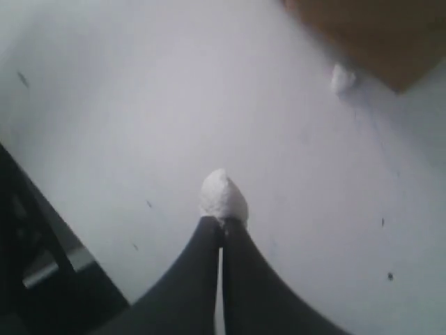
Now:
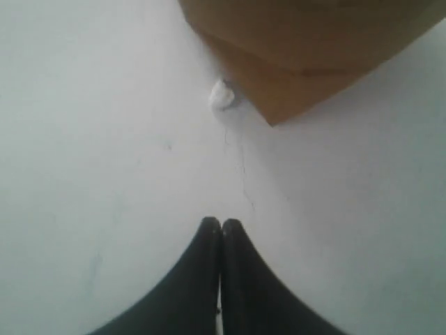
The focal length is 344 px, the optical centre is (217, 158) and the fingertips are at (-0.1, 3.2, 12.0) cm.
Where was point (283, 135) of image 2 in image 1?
[413, 100]
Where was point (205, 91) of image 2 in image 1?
[325, 78]
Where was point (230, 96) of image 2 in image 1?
[351, 77]
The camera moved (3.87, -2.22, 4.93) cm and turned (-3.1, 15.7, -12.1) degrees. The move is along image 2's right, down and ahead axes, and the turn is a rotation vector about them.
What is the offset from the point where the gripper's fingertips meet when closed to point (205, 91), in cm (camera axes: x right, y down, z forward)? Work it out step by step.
Same point in image 1: (325, 78)
Lens distortion: small
Corrected for the turn = (325, 78) rotated by (3.1, -15.7, 12.1) degrees = (244, 77)
Disparity in x = 244 − 205 = 39 px
Pixels from centre = 244 − 217 = 27 px
Depth = (focal length × move right − pixels from centre × move ahead) ÷ disparity = (344 × 3.87 − 27 × 4.93) ÷ 39 = (1331.28 − 133.11) ÷ 39 = 1198.17 ÷ 39 = 30.7 cm
Right of the camera = (x − centre x) × depth ÷ focal length = (205 − 217) × 30.7 ÷ 344 = -1.1 cm
Down from the camera = (y − centre y) × depth ÷ focal length = (91 − 158) × 30.7 ÷ 344 = -6.0 cm
Offset = (right, down, depth) − fingertips = (-1.1, -6.0, 30.7) − (-0.1, 3.2, 12.0) = (-1.0, -9.2, 18.7) cm
Between the fingers? no
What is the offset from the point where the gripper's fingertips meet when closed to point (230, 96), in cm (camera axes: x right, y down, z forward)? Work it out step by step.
Same point in image 1: (351, 77)
Lens distortion: small
Corrected for the turn = (351, 77) rotated by (3.1, -15.7, 12.1) degrees = (267, 82)
Disparity in x = 267 − 230 = 37 px
Pixels from centre = 267 − 217 = 50 px
Depth = (focal length × move right − pixels from centre × move ahead) ÷ disparity = (344 × 3.87 − 50 × 4.93) ÷ 37 = (1331.28 − 246.5) ÷ 37 = 1084.78 ÷ 37 = 29.3 cm
Right of the camera = (x − centre x) × depth ÷ focal length = (230 − 217) × 29.3 ÷ 344 = 1.1 cm
Down from the camera = (y − centre y) × depth ÷ focal length = (96 − 158) × 29.3 ÷ 344 = -5.3 cm
Offset = (right, down, depth) − fingertips = (1.1, -5.3, 29.3) − (-0.1, 3.2, 12.0) = (1.2, -8.5, 17.3) cm
Between the fingers? no
